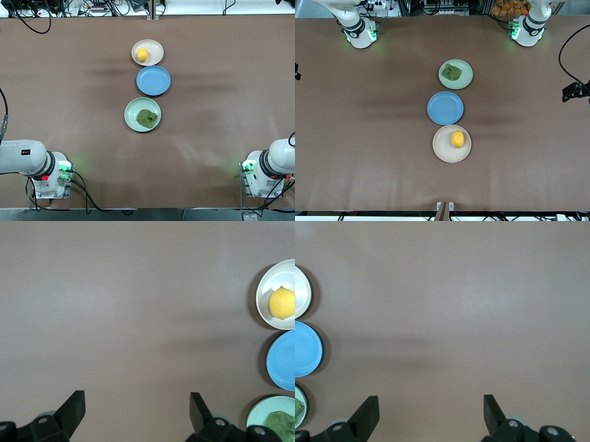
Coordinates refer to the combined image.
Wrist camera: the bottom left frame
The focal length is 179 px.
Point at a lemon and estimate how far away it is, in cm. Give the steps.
Position in the image: (282, 303)
Edge pixels: (282, 286), (282, 319)
Apparent span = 319 - 286 = 33 px
Physical span ≈ 9.1 cm
Distance = focal length × physical span / apparent span = 179 × 9.1 / 33 = 49.4 cm
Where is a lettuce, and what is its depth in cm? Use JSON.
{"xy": [280, 424], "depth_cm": 56.7}
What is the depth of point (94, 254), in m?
0.509
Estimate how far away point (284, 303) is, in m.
0.474
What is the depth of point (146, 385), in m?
0.568
